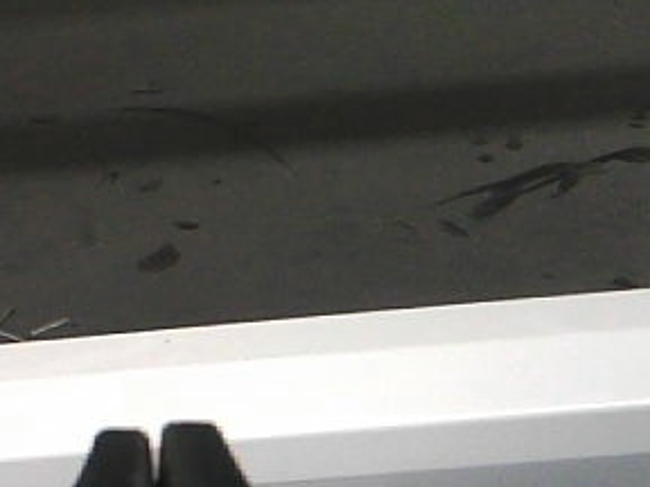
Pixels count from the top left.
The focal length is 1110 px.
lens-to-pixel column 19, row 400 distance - 37.0 centimetres
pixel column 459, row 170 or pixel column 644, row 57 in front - pixel column 459, row 170
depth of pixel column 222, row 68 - 76.0 centimetres
